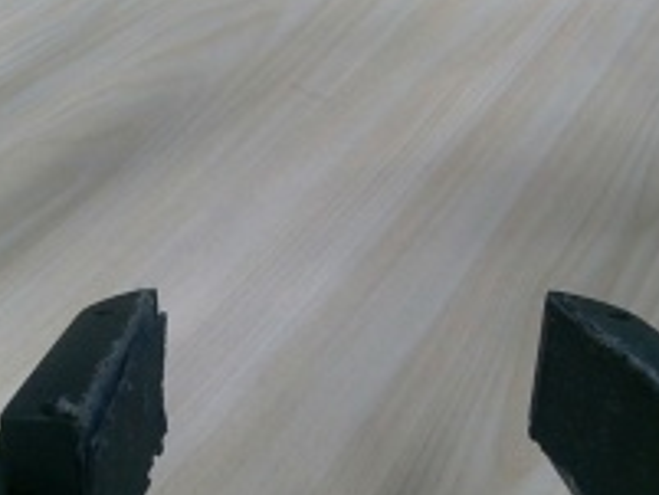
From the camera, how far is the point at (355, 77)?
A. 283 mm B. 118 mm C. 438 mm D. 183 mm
A
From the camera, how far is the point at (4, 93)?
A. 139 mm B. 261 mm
B
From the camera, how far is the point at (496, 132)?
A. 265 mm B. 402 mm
A
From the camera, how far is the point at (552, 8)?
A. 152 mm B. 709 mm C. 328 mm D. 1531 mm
C
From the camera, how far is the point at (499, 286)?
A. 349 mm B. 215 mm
B
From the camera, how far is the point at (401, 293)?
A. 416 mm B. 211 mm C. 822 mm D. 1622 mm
B
